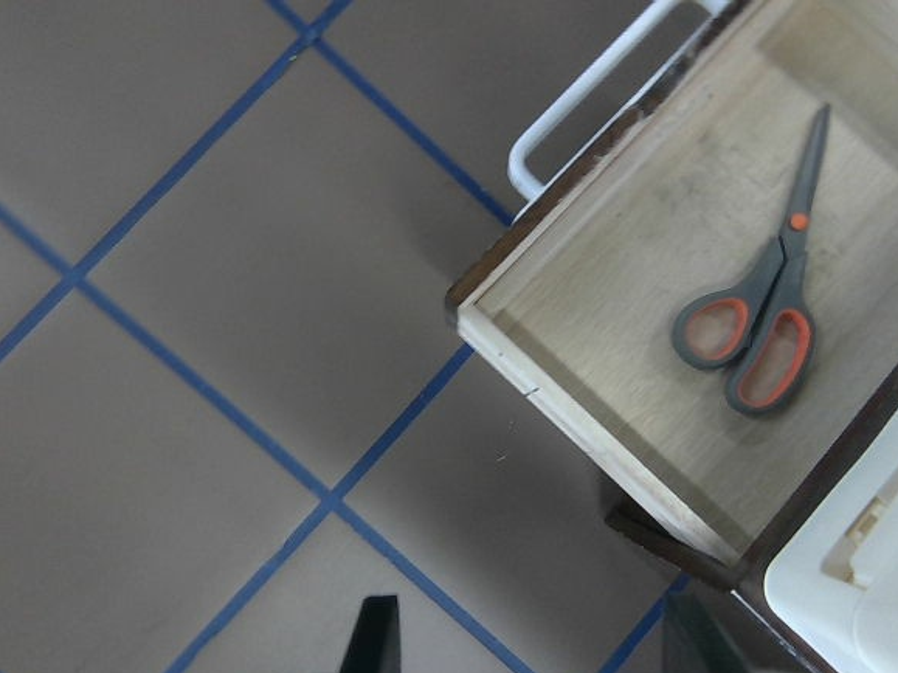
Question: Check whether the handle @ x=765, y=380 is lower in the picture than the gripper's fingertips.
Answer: no

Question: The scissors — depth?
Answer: 44.6 cm

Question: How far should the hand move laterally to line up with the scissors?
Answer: right: 16.1 cm

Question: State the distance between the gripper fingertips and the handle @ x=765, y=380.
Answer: 33.1 cm

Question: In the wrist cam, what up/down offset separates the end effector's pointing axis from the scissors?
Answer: up: 5.7 cm

